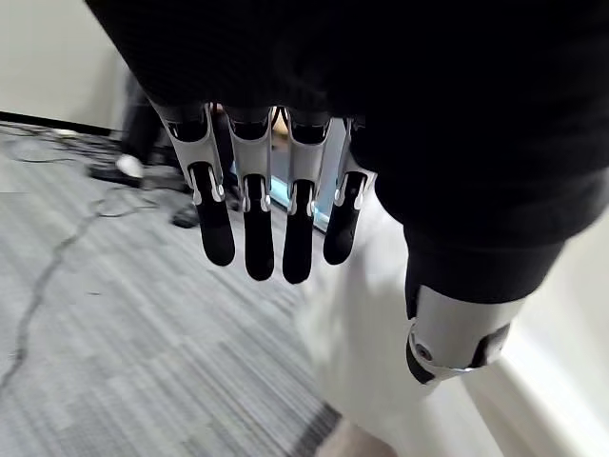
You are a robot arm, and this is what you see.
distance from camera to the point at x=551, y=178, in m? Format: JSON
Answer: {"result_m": 0.05}
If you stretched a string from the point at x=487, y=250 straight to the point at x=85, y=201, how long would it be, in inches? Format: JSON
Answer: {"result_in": 56}
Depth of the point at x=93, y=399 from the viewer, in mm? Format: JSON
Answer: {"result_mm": 564}
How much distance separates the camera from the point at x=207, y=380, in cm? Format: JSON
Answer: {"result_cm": 69}
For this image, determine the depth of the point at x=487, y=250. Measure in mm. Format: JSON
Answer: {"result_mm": 62}
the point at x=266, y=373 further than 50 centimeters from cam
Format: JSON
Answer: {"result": true}
